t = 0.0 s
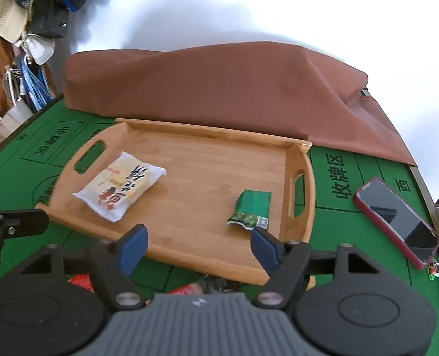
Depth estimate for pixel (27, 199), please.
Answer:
~33.4 centimeters
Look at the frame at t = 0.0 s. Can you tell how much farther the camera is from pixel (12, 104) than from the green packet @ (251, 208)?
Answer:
~45.7 centimeters
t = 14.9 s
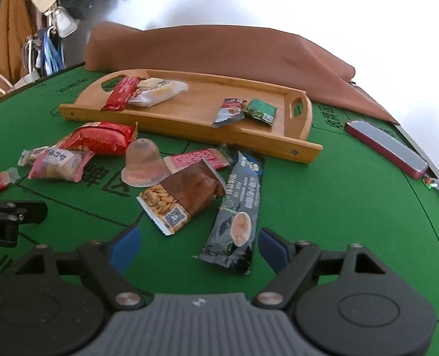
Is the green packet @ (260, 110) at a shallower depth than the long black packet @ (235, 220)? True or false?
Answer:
false
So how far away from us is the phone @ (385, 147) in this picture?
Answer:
~32.0 centimeters
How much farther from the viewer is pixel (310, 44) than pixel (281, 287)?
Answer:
~52.1 centimeters
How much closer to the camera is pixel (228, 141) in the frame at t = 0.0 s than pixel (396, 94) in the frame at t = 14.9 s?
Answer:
42.2 centimeters
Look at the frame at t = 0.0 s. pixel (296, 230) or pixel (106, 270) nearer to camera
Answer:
pixel (106, 270)
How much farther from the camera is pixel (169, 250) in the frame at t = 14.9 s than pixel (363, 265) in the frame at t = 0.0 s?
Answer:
9.4 centimeters
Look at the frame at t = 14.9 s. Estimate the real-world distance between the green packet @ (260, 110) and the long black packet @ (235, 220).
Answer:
~20.1 centimeters
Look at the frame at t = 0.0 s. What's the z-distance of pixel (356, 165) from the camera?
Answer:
~39.8 centimeters
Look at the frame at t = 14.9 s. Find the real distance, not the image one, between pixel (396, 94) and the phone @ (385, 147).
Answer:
~82.7 centimeters
